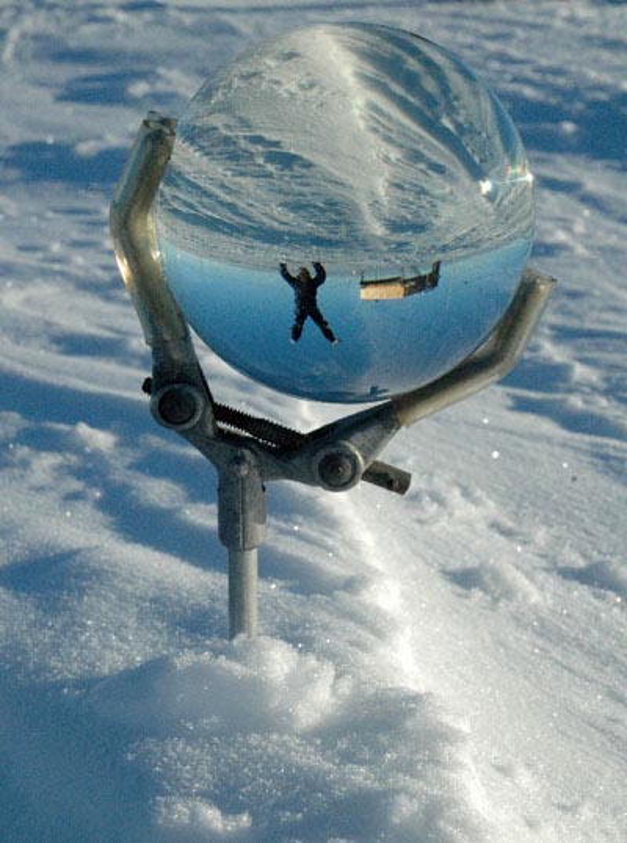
[INFO] the glass sphere real width (m): 0.100
[INFO] the glass sphere depth estimate (m): 0.476
